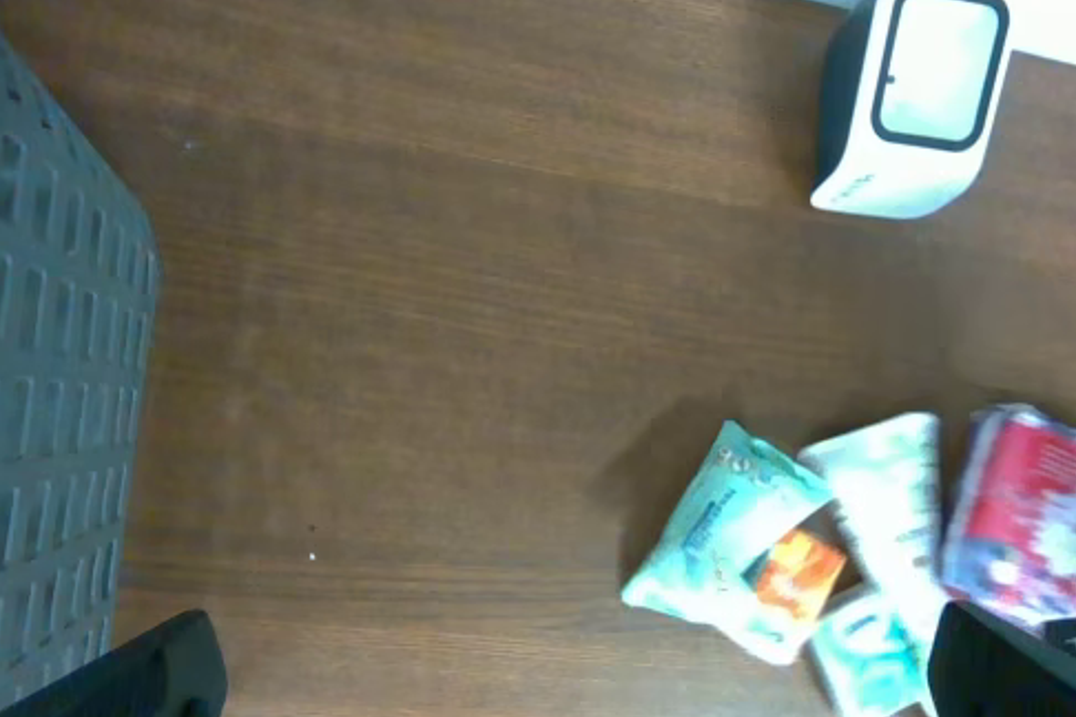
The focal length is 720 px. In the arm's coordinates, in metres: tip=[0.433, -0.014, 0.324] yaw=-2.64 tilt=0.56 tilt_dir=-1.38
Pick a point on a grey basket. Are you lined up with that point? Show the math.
Grey basket: at (16, 271)
Where the gripper would land: (470, 491)
Offset right in the picture: about -0.152 m
Offset up in the picture: about 0.080 m
Picture right, in the arm's axes = (cos(yaw), sin(yaw)) = (cos(-2.64), sin(-2.64)) = (-0.877, -0.481)
Picture up, in the arm's axes = (-sin(yaw), cos(yaw)) = (0.481, -0.877)
Move = offset right * picture right + offset up * picture up = -0.152 * (-0.877, -0.481) + 0.080 * (0.481, -0.877) = (0.172, 0.003) m
New position = tip + move = (0.433, -0.014) + (0.172, 0.003) = (0.605, -0.011) m
Distance to move = sqrt(0.172^2 + 0.003^2) = 0.172 m
Lined up (within 0.02 m)? 0.172 >= 0.02, so no
